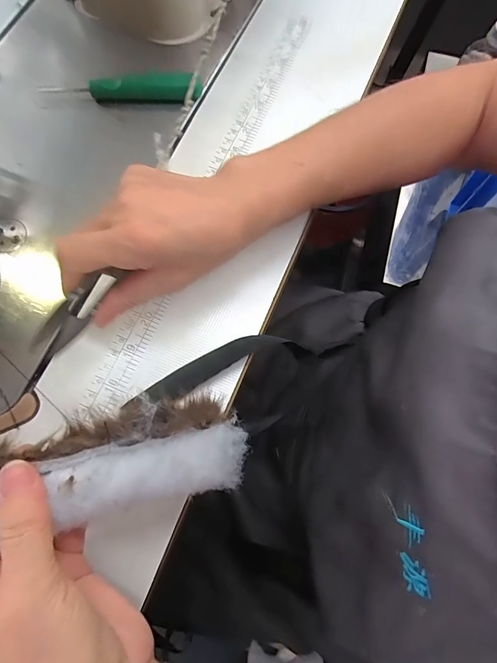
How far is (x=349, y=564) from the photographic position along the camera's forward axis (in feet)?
0.742

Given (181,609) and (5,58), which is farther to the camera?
(181,609)

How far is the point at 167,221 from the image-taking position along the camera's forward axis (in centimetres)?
20.5

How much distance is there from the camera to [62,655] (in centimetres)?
13.1

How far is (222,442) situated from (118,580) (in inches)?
4.15

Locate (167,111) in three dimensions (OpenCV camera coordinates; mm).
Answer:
(-66, -181, 319)

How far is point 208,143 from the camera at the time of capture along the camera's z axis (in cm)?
31.5

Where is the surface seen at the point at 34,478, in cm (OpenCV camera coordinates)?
(-9.2, 6.3, 16.8)

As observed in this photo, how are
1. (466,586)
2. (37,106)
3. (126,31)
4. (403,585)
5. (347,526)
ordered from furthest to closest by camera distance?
(126,31), (37,106), (347,526), (403,585), (466,586)

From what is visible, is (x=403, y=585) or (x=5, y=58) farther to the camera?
(x=5, y=58)

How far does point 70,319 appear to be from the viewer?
0.231 meters

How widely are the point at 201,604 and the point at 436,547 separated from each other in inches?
13.21

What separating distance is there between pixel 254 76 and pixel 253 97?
27 mm

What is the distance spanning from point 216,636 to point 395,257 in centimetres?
52.8

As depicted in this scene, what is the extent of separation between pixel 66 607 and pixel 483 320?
21.1cm

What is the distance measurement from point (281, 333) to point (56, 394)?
0.802 ft

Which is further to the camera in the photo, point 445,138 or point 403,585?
point 445,138

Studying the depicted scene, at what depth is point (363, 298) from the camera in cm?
49.2

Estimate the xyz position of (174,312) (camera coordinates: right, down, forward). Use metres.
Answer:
(-0.052, -0.013, 0.271)

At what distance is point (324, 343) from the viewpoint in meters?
0.431

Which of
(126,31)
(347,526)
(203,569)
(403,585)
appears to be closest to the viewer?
(403,585)

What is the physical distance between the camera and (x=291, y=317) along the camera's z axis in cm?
43.7

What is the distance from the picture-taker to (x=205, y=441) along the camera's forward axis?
7.79 inches
